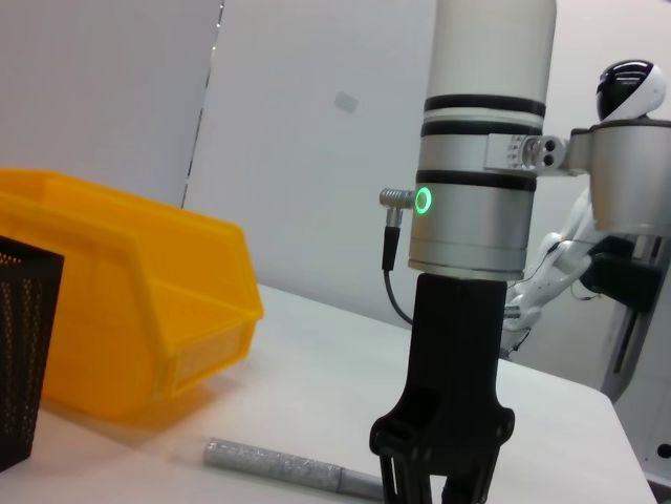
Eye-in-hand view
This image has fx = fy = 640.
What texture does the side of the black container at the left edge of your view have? It has a mesh texture with many small holes.
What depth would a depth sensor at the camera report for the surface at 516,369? 0.746 m.
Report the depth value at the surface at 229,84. 0.874 m.
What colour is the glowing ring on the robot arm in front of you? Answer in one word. Green
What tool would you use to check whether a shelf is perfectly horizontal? A spirit level
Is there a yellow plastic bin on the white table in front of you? Yes, on the left.
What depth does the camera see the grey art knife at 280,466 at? 0.373 m.
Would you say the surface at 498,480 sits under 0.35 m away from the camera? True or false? False.
